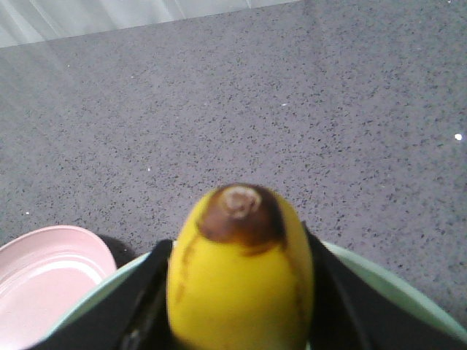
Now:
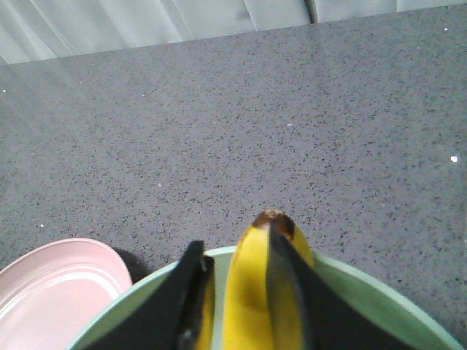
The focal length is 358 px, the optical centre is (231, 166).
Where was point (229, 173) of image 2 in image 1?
[221, 156]
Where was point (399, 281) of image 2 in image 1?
[400, 266]
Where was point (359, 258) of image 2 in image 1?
[357, 242]
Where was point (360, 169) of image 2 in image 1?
[359, 149]
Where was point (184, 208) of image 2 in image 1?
[174, 193]
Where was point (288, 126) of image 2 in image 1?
[283, 106]
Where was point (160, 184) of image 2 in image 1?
[149, 169]
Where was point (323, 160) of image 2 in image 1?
[319, 140]
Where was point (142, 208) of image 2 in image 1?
[130, 194]
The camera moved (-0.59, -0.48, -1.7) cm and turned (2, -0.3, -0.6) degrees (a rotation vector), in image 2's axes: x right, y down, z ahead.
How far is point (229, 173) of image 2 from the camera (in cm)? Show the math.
Same point in image 1: (221, 156)
Lens distortion: small
Without the rotation = (221, 156) rotated by (-2, 0.3, 0.6) degrees = (223, 168)
Shift in x = 223 - 229 = -6 px, too small to triangulate
Depth ≈ 35.7 cm
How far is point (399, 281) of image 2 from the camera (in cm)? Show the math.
Same point in image 1: (400, 266)
Lens distortion: small
Without the rotation = (400, 266) rotated by (-2, 0.3, 0.6) degrees = (403, 282)
Shift in x = 403 - 399 = 4 px, too small to triangulate
Depth ≈ 23.5 cm
